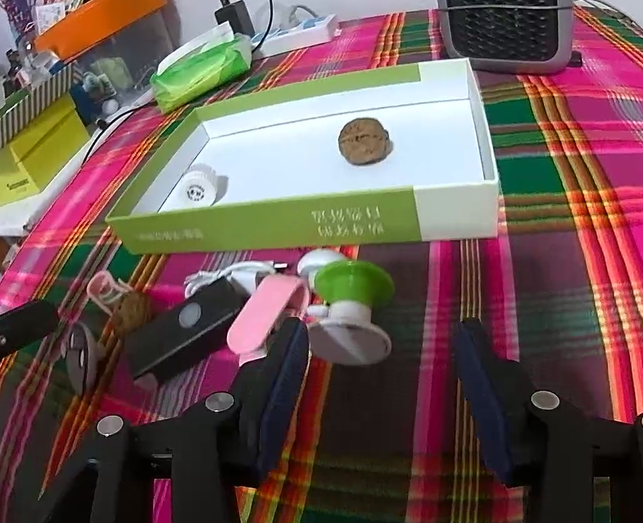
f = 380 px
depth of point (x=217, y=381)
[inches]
It's 6.7 in away.

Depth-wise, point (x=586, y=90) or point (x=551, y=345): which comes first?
It looks like point (x=551, y=345) is nearer.

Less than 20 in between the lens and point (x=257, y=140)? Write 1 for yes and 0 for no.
1

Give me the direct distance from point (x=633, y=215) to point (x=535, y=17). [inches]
approx 7.2 in

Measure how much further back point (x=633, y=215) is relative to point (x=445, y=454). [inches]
1.2 in behind.

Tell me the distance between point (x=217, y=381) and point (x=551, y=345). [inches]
Looks like 5.7 in.

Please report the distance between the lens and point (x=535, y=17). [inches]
That's 8.6 in.

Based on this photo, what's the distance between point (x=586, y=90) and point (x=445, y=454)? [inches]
Close to 11.0 in.

